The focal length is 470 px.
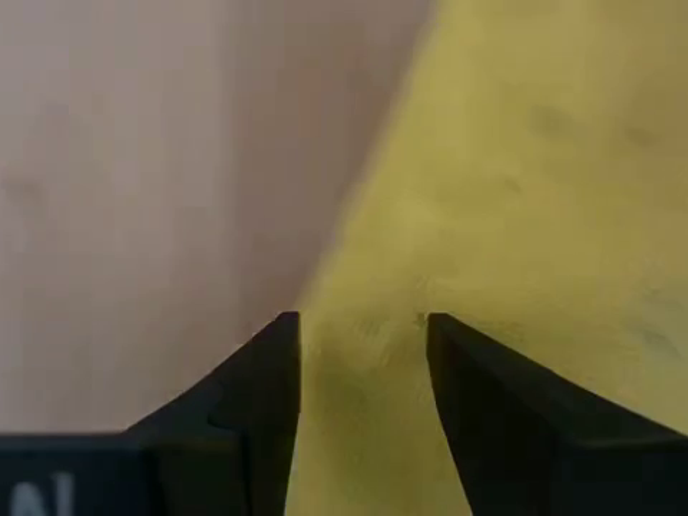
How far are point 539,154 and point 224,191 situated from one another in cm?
9.7

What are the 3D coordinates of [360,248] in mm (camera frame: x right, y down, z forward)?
(5, -3, 140)

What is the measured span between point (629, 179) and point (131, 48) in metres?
0.161

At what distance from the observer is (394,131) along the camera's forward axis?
0.150 metres

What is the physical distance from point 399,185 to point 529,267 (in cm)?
4.5

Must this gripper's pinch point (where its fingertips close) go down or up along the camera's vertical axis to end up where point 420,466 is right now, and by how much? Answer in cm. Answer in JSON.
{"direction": "down", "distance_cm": 3.8}

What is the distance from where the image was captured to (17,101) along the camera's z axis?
0.142 metres

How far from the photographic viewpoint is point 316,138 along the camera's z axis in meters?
0.150

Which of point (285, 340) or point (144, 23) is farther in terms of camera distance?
point (144, 23)

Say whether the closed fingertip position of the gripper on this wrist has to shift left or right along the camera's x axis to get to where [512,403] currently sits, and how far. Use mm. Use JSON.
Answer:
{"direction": "right", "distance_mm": 19}

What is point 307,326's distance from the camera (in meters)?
0.137

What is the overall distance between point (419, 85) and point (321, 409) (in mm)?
103

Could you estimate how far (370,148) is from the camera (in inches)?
5.96

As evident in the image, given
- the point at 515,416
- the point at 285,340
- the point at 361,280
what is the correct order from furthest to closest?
1. the point at 361,280
2. the point at 285,340
3. the point at 515,416

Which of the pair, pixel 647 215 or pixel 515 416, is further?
pixel 647 215

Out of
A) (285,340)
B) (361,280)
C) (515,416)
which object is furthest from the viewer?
(361,280)

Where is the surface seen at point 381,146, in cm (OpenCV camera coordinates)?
(1.2, -3.5, 15.0)

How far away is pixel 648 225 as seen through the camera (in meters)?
0.142

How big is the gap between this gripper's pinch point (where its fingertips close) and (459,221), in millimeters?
52

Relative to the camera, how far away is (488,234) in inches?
5.52

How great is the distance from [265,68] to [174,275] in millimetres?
73

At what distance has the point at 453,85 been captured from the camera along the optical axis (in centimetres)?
14.7

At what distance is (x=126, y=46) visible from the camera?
0.484ft

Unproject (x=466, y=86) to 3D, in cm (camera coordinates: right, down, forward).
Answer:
(3.8, -5.3, 14.7)

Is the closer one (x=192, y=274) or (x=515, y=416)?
(x=515, y=416)

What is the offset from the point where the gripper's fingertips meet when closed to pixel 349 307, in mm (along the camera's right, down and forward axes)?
(-4, -4, 27)

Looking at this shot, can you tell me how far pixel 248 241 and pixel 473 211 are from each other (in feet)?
0.225
